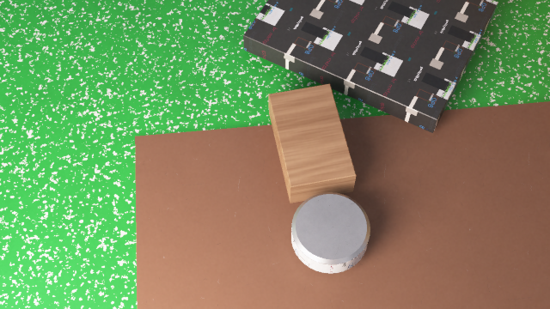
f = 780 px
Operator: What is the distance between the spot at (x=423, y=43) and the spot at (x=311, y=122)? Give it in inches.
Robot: 7.3
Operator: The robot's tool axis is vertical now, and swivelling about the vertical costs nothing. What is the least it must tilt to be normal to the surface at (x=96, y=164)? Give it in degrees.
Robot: 0
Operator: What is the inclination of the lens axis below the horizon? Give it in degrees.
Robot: 61
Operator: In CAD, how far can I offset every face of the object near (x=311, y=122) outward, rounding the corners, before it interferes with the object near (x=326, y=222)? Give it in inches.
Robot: 0.3
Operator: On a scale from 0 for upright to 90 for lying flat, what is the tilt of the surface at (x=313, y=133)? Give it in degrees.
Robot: 90
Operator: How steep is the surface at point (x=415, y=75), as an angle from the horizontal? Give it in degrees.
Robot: 0
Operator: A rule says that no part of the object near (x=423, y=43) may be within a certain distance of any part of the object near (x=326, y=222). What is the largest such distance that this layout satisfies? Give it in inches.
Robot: 5.4
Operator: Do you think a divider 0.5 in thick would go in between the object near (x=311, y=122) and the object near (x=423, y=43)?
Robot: yep
